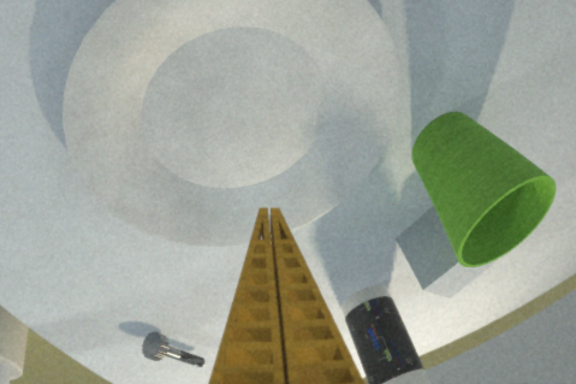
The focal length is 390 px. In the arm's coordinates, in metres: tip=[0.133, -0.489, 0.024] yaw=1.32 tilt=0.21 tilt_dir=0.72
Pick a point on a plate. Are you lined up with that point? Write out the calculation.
Plate: pixel (231, 96)
Going straight down, the gripper lands at: (232, 98)
Gap right in the picture ≈ 0.000 m
Gap up in the picture ≈ 0.001 m
Picture right, in the arm's axes = (cos(yaw), sin(yaw)) = (cos(1.32), sin(1.32)) = (0.248, 0.969)
Picture up, in the arm's axes = (-sin(yaw), cos(yaw)) = (-0.969, 0.248)
Move = gap right * picture right + gap up * picture up = 0.000 * (0.248, 0.969) + 0.001 * (-0.969, 0.248) = (-0.001, 0.000) m
New position = tip + move = (0.133, -0.489) + (-0.001, 0.000) = (0.132, -0.489) m
Length of the move = sqrt((-0.001)^2 + 0.000^2) = 0.001 m
Lined up (within 0.02 m)? 0.001 < 0.02, so yes
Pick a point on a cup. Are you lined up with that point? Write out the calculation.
Cup: pixel (476, 183)
Going straight down, the gripper lands at: (232, 98)
Gap right in the picture ≈ 0.128 m
Gap up in the picture ≈ -0.026 m
Picture right, in the arm's axes = (cos(yaw), sin(yaw)) = (cos(1.32), sin(1.32)) = (0.248, 0.969)
Picture up, in the arm's axes = (-sin(yaw), cos(yaw)) = (-0.969, 0.248)
Move = gap right * picture right + gap up * picture up = 0.128 * (0.248, 0.969) + (-0.026) * (-0.969, 0.248) = (0.057, 0.118) m
New position = tip + move = (0.133, -0.489) + (0.057, 0.118) = (0.190, -0.371) m
Length of the move = sqrt(0.057^2 + 0.118^2) = 0.131 m
Lined up (within 0.02 m)? 0.131 >= 0.02, so no
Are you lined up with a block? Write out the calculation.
Block: pixel (435, 257)
Going straight down, the gripper lands at: (232, 98)
Gap right in the picture ≈ 0.161 m
Gap up in the picture ≈ -0.135 m
Picture right, in the arm's axes = (cos(yaw), sin(yaw)) = (cos(1.32), sin(1.32)) = (0.248, 0.969)
Picture up, in the arm's axes = (-sin(yaw), cos(yaw)) = (-0.969, 0.248)
Move = gap right * picture right + gap up * picture up = 0.161 * (0.248, 0.969) + (-0.135) * (-0.969, 0.248) = (0.171, 0.123) m
New position = tip + move = (0.133, -0.489) + (0.171, 0.123) = (0.304, -0.366) m
Length of the move = sqrt(0.171^2 + 0.123^2) = 0.211 m
Lined up (within 0.02 m)? 0.211 >= 0.02, so no
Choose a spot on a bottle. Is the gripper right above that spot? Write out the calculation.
Bottle: pixel (386, 352)
Going straight down, the gripper lands at: (232, 98)
Gap right in the picture ≈ 0.131 m
Gap up in the picture ≈ -0.232 m
Picture right, in the arm's axes = (cos(yaw), sin(yaw)) = (cos(1.32), sin(1.32)) = (0.248, 0.969)
Picture up, in the arm's axes = (-sin(yaw), cos(yaw)) = (-0.969, 0.248)
Move = gap right * picture right + gap up * picture up = 0.131 * (0.248, 0.969) + (-0.232) * (-0.969, 0.248) = (0.257, 0.069) m
New position = tip + move = (0.133, -0.489) + (0.257, 0.069) = (0.390, -0.420) m
Length of the move = sqrt(0.257^2 + 0.069^2) = 0.266 m
Lined up (within 0.02 m)? 0.266 >= 0.02, so no
